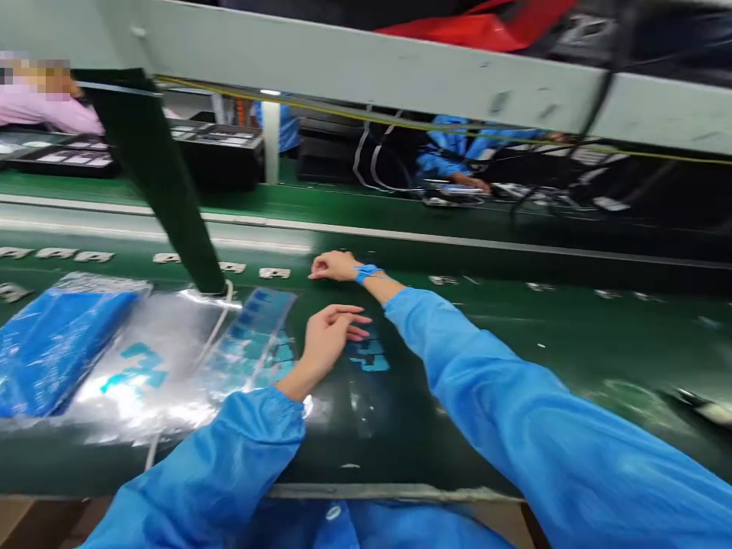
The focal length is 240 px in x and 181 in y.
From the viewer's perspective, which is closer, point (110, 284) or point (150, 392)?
point (150, 392)

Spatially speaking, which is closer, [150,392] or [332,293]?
[150,392]

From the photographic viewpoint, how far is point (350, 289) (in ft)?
1.899

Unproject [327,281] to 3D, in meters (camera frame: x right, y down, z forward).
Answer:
(-0.094, 0.023, 0.568)

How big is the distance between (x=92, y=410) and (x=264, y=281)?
36.8 cm

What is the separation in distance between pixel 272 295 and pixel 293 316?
2.96 inches

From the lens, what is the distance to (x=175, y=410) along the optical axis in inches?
11.08

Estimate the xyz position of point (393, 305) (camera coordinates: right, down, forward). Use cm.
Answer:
(4.2, 6.7, 40.1)

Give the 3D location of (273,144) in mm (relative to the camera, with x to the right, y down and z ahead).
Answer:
(-308, -579, 748)

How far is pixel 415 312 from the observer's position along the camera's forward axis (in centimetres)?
37.5

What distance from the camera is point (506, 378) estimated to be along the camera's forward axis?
280 mm

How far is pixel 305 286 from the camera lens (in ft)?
1.775

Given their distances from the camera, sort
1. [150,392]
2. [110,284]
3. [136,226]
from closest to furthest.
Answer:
[150,392]
[110,284]
[136,226]

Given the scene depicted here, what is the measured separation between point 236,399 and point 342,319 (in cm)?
20.0

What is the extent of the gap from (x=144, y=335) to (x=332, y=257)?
0.398m

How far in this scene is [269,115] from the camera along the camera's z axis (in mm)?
670

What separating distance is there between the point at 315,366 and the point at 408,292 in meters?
0.208

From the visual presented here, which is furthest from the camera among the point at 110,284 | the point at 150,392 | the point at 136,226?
the point at 136,226

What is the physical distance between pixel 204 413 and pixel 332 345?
0.706 feet

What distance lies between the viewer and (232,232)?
1.092 m

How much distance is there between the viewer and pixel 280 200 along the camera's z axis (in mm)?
1080

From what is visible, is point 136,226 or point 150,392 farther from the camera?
point 136,226

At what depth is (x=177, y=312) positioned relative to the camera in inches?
15.27
